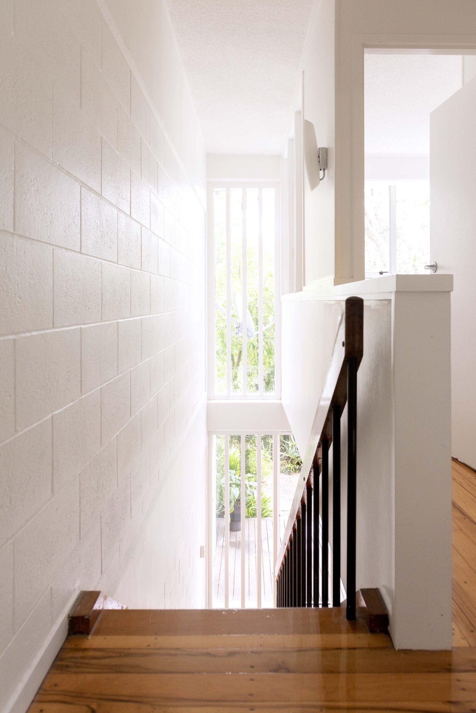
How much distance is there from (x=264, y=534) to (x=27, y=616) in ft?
18.9

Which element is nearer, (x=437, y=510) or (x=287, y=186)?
(x=437, y=510)

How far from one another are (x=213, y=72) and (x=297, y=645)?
334 centimetres

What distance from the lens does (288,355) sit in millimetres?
4062

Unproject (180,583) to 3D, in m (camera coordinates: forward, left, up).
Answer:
(3.36, 0.36, -1.41)

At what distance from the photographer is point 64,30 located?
3.71 ft

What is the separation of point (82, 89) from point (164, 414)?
59.9 inches

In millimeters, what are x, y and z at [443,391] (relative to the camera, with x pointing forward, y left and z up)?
(1052, -398, -68)

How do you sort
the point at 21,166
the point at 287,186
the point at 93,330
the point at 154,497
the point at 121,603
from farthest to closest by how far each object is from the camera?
the point at 287,186, the point at 154,497, the point at 121,603, the point at 93,330, the point at 21,166

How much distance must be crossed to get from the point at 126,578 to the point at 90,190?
4.01 ft

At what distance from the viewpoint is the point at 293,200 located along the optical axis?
182 inches

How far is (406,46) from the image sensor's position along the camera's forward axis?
7.73ft

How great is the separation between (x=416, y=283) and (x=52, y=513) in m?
0.84

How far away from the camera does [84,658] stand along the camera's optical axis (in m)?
1.08

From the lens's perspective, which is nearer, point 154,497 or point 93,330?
point 93,330

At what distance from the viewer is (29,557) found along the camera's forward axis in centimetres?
97

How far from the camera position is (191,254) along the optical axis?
3816mm

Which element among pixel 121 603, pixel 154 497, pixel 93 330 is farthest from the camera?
pixel 154 497

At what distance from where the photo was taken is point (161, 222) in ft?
7.86

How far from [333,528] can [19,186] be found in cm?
99

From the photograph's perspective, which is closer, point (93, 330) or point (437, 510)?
point (437, 510)

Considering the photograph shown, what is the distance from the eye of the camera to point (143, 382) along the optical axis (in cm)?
197

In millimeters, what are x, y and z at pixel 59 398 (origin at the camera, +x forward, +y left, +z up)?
(1115, 367, -87)
